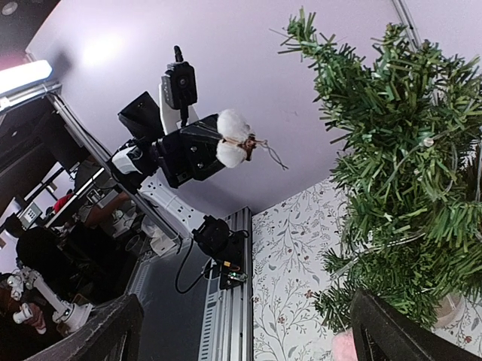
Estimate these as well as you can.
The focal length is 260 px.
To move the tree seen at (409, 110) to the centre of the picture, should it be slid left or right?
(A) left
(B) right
A
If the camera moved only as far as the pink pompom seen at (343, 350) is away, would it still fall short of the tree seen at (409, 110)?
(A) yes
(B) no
B
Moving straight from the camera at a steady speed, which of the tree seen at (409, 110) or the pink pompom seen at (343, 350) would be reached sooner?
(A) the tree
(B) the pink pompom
A
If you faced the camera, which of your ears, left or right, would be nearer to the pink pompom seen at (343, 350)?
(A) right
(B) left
B
